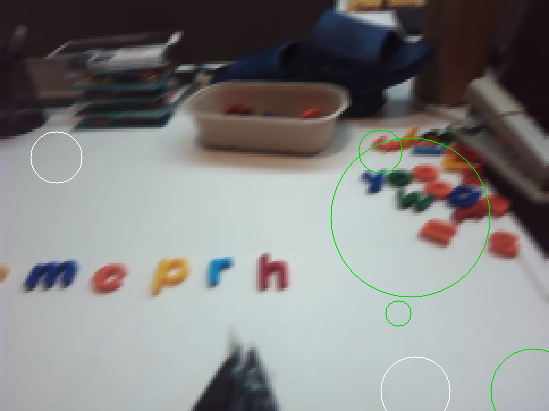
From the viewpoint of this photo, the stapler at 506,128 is 37.3cm away.
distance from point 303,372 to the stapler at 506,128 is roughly 30.2cm
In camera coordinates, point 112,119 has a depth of 54.3cm.
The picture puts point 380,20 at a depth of 97.6cm.
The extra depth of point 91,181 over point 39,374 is 18.6cm.
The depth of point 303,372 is 22.7cm.
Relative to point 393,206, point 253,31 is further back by 29.4cm.
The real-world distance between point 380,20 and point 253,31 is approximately 47.2cm.
